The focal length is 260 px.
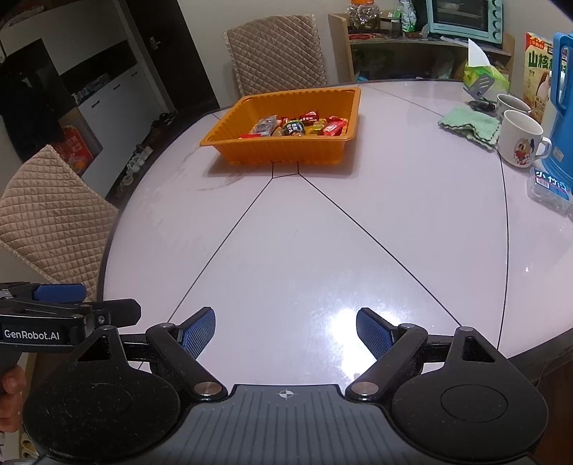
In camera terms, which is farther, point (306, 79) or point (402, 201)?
point (306, 79)

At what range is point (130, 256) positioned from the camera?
1.373 ft

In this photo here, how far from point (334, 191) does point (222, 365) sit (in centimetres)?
28.8

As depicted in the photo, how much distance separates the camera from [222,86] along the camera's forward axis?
53.84 inches

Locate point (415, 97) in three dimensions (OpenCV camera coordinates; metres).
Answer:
(0.325, -0.379, 0.540)

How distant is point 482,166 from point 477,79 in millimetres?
312

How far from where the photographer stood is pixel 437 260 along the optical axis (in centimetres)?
28.9

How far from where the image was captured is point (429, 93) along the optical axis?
54.7cm

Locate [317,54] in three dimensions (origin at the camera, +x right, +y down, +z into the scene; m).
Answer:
(0.148, -0.906, 1.016)

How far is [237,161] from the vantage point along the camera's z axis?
48.9 centimetres

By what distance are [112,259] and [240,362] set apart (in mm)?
332

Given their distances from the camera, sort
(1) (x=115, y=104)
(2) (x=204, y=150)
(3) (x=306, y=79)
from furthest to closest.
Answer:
(1) (x=115, y=104) → (3) (x=306, y=79) → (2) (x=204, y=150)

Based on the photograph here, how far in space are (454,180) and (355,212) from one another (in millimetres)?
180

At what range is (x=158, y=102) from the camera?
104.94 inches

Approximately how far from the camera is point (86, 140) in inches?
67.17

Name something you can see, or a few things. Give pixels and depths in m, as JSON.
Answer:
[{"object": "green cloth", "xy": [469, 125], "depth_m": 0.386}, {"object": "orange tray", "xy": [251, 154], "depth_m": 0.461}]

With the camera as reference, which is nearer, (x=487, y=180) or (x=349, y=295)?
(x=349, y=295)

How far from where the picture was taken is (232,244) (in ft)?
1.239
